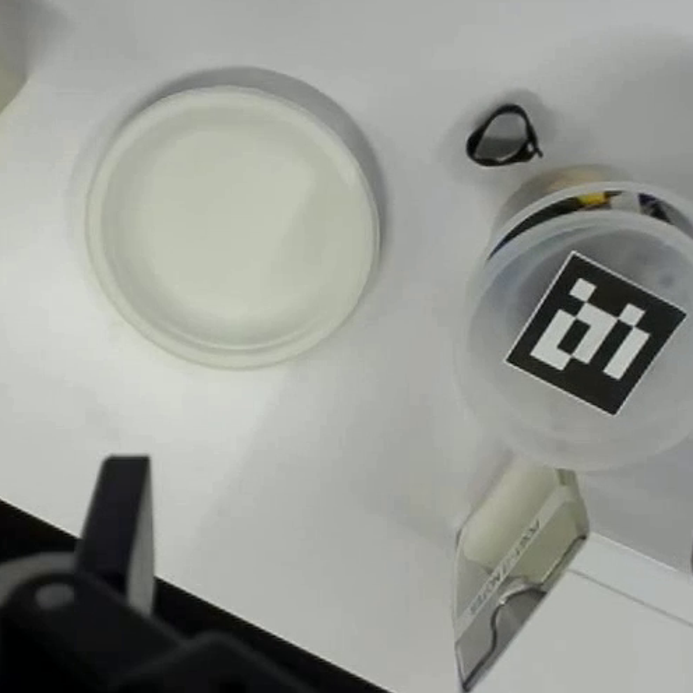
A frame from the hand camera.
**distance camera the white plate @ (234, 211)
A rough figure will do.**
0.52 meters, roughly.

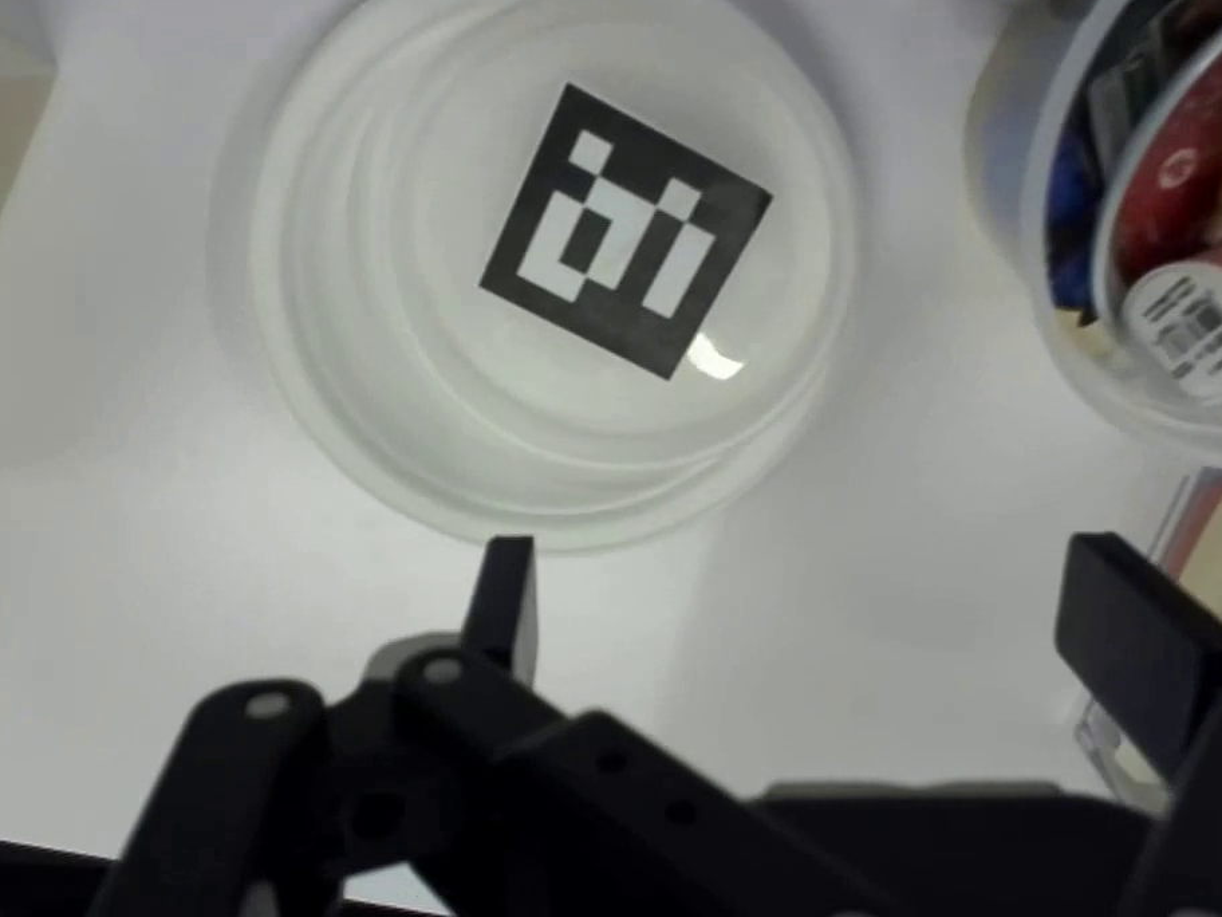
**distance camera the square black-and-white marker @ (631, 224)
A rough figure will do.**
0.24 meters, roughly.

